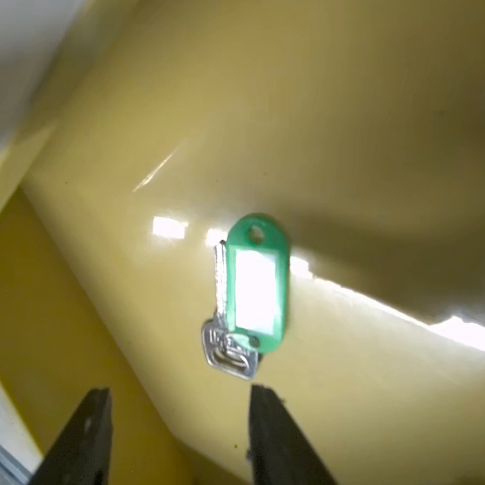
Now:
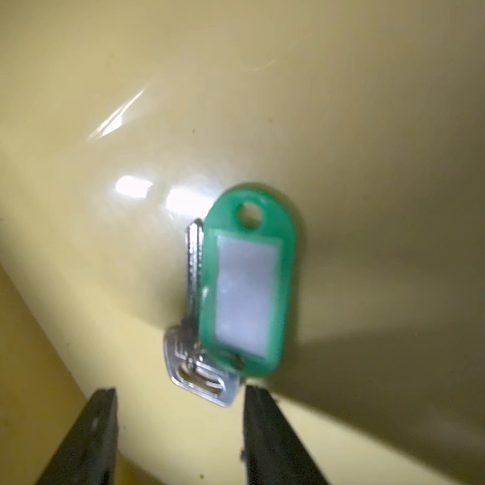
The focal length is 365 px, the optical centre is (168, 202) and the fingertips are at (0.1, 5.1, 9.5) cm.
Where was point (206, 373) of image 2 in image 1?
[233, 354]
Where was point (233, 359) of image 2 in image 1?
[252, 340]
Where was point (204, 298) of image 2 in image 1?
[228, 297]
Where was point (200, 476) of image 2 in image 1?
[234, 446]
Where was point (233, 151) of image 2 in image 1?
[242, 192]
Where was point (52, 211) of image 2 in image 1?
[117, 240]
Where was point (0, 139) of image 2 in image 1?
[82, 191]
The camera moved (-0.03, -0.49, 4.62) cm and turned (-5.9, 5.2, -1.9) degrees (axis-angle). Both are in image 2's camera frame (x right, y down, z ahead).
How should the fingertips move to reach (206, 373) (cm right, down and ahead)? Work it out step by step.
In image 1: (233, 354)
Lens distortion: small
Corrected for the turn = (233, 354) rotated by (5.9, -5.2, 1.9) degrees = (193, 312)
Parallax in y = 312 − 373 = -61 px
Pixels from centre = 312 − 202 = 110 px
Depth = (focal length × move down − pixels from centre × move ahead) / parallax = (365 × (-0.49) − 110 × 4.62) / (-61) = (-178.85 − 508.2) / (-61) = -687.05 / (-61) = 11.3 cm
Right of the camera ≈ 1.2 cm
Down from the camera ≈ 5.0 cm
Offset = (right, down, depth) − fingertips = (1.2, 5.0, 11.3) − (0.1, 5.1, 9.5) = (1.1, -0.1, 1.8) cm
Would the fingertips close on that exact spot? no
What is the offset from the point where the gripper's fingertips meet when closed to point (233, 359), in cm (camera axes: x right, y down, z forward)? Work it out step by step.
In image 1: (252, 340)
Lens distortion: small
Corrected for the turn = (252, 340) rotated by (5.9, -5.2, 1.9) degrees = (212, 299)
Parallax in y = 299 − 359 = -60 px
Pixels from centre = 299 − 202 = 97 px
Depth = (focal length × move down − pixels from centre × move ahead) / parallax = (365 × (-0.49) − 97 × 4.62) / (-60) = (-178.85 − 448.14) / (-60) = -626.99 / (-60) = 10.4 cm
Right of the camera ≈ 1.8 cm
Down from the camera ≈ 4.2 cm
Offset = (right, down, depth) − fingertips = (1.8, 4.2, 10.4) − (0.1, 5.1, 9.5) = (1.7, -0.9, 0.9) cm
Would the fingertips close on that exact spot? maybe
